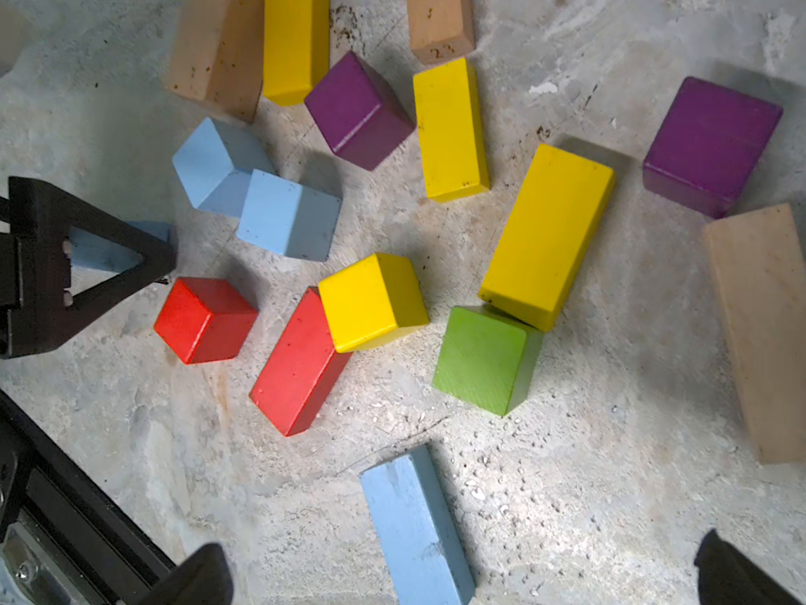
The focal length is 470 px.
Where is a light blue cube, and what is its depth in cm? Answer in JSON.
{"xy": [415, 525], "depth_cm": 19.5}
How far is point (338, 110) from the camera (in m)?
0.20
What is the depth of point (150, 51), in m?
0.28
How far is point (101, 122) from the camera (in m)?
0.29
